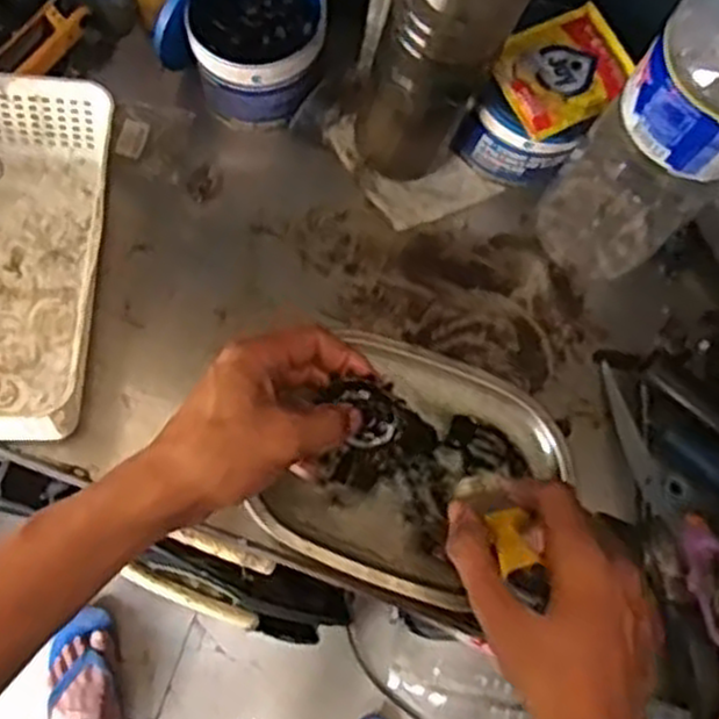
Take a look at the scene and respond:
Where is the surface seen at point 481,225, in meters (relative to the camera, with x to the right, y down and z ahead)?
(0.093, -0.103, 0.681)

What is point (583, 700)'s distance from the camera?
47.1cm

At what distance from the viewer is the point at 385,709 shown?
4.480ft

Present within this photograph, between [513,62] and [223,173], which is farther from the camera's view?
[223,173]

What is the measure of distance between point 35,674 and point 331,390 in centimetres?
102.4

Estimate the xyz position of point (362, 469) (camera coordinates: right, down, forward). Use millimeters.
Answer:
(1, 73, 614)

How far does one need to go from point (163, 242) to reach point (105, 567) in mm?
286

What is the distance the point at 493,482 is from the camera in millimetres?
609

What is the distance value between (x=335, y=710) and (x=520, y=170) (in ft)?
3.187

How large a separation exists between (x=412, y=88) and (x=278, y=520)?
0.291 metres

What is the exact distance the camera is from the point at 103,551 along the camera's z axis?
439mm

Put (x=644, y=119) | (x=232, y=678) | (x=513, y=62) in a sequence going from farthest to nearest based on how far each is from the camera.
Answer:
(x=232, y=678) > (x=513, y=62) > (x=644, y=119)

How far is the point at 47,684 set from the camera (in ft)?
4.315

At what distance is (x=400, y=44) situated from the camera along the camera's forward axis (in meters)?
0.534

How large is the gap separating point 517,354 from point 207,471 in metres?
0.292

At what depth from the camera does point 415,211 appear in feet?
2.194

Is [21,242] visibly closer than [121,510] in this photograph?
No

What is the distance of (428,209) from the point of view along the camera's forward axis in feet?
2.207

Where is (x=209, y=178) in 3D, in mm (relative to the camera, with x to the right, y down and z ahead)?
(-117, -141, 672)

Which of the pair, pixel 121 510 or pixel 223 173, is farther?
pixel 223 173

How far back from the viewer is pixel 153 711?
1347 millimetres

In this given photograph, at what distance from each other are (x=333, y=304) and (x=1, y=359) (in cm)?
23.8

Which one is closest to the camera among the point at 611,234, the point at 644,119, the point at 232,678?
the point at 644,119
